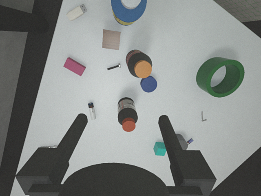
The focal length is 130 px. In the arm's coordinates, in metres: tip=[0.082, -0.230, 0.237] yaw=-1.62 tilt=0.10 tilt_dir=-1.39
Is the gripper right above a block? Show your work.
Block: at (111, 39)
Where the gripper would land: (119, 76)
Error right in the image ≈ -0.018 m
Error up in the image ≈ 0.089 m
Image right, in the arm's axes = (cos(yaw), sin(yaw)) = (cos(-1.62), sin(-1.62)) = (-0.049, -0.999)
Image up, in the arm's axes = (-sin(yaw), cos(yaw)) = (0.999, -0.049)
Move = error right × image right + error up × image up = -0.018 × (-0.049, -0.999) + 0.089 × (0.999, -0.049) = (0.090, 0.014) m
New position = tip + move = (0.082, -0.230) + (0.090, 0.014) = (0.172, -0.216) m
Length of the move = √(0.090² + 0.014²) = 0.091 m
Lined up (within 0.02 m)? 0.091 ≥ 0.02, so no
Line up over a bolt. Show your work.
Bolt: at (114, 67)
Where the gripper would land: (119, 76)
Error right in the image ≈ -0.014 m
Error up in the image ≈ 0.026 m
Image right, in the arm's axes = (cos(yaw), sin(yaw)) = (cos(-1.62), sin(-1.62)) = (-0.049, -0.999)
Image up, in the arm's axes = (-sin(yaw), cos(yaw)) = (0.999, -0.049)
Move = error right × image right + error up × image up = -0.014 × (-0.049, -0.999) + 0.026 × (0.999, -0.049) = (0.027, 0.013) m
New position = tip + move = (0.082, -0.230) + (0.027, 0.013) = (0.109, -0.217) m
Length of the move = √(0.027² + 0.013²) = 0.030 m
Already lined up (within 0.02 m)? 0.030 ≥ 0.02, so no
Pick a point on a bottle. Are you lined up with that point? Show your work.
Bottle: at (139, 63)
Where the gripper would land: (119, 76)
Error right in the image ≈ 0.031 m
Error up in the image ≈ 0.054 m
Image right, in the arm's axes = (cos(yaw), sin(yaw)) = (cos(-1.62), sin(-1.62)) = (-0.049, -0.999)
Image up, in the arm's axes = (-sin(yaw), cos(yaw)) = (0.999, -0.049)
Move = error right × image right + error up × image up = 0.031 × (-0.049, -0.999) + 0.054 × (0.999, -0.049) = (0.052, -0.034) m
New position = tip + move = (0.082, -0.230) + (0.052, -0.034) = (0.134, -0.264) m
Length of the move = √(0.052² + (-0.034)²) = 0.062 m
Lined up (within 0.02 m)? 0.062 ≥ 0.02, so no
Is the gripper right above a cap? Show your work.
Cap: at (148, 84)
Where the gripper would land: (119, 76)
Error right in the image ≈ 0.075 m
Error up in the image ≈ -0.017 m
Image right, in the arm's axes = (cos(yaw), sin(yaw)) = (cos(-1.62), sin(-1.62)) = (-0.049, -0.999)
Image up, in the arm's axes = (-sin(yaw), cos(yaw)) = (0.999, -0.049)
Move = error right × image right + error up × image up = 0.075 × (-0.049, -0.999) + (-0.017) × (0.999, -0.049) = (-0.021, -0.074) m
New position = tip + move = (0.082, -0.230) + (-0.021, -0.074) = (0.061, -0.304) m
Length of the move = √((-0.021)² + (-0.074)²) = 0.077 m
Lined up (within 0.02 m)? 0.077 ≥ 0.02, so no
